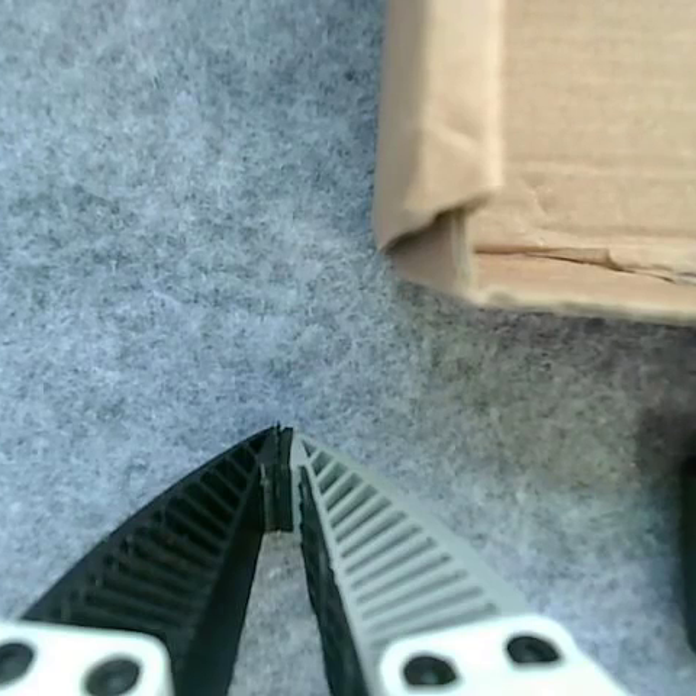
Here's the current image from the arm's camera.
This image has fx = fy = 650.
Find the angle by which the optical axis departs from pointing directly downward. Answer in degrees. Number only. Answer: 6
